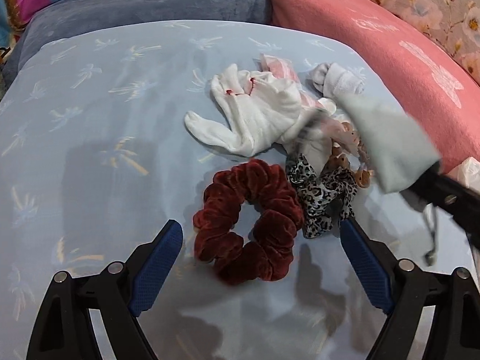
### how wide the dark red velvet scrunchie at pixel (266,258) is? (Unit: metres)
0.073 metres.

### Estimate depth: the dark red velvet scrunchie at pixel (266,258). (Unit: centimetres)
12.8 centimetres.

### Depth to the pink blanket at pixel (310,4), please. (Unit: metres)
0.465 metres.

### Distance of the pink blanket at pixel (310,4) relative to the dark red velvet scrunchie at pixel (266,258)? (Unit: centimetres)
58.3 centimetres.

